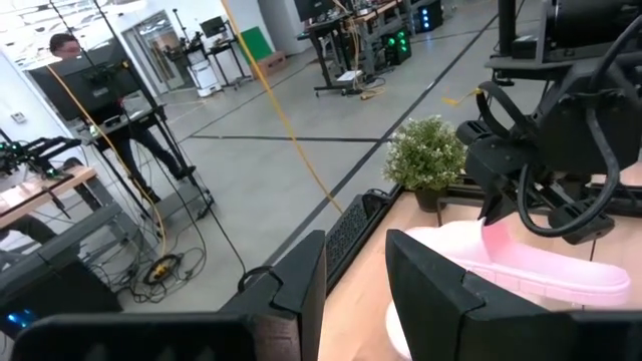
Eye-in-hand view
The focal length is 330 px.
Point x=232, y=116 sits 5.387 metres from the camera.
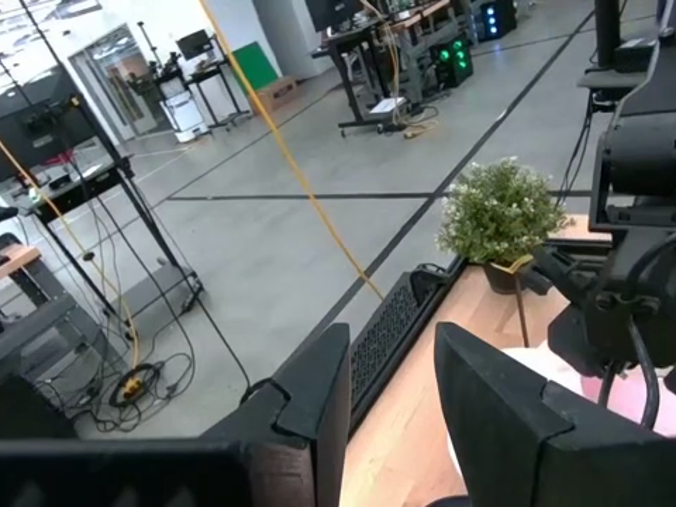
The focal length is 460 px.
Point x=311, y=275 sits 2.784 metres from the camera.
